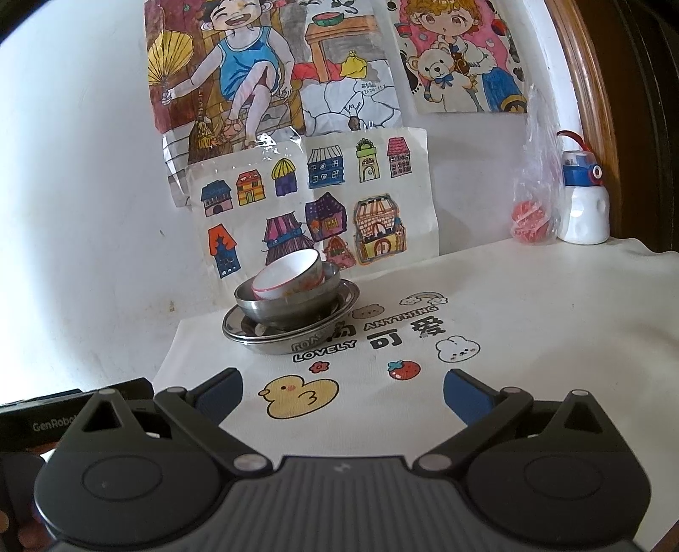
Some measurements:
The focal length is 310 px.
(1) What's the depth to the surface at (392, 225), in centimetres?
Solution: Close to 49.9 cm.
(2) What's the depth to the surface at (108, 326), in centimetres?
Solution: Close to 47.0 cm.
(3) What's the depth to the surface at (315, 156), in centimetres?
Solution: Close to 44.2 cm.
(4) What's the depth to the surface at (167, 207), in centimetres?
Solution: Close to 42.8 cm.
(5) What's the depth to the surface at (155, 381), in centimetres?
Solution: Close to 33.0 cm.
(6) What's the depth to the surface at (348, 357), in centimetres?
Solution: Close to 30.6 cm.
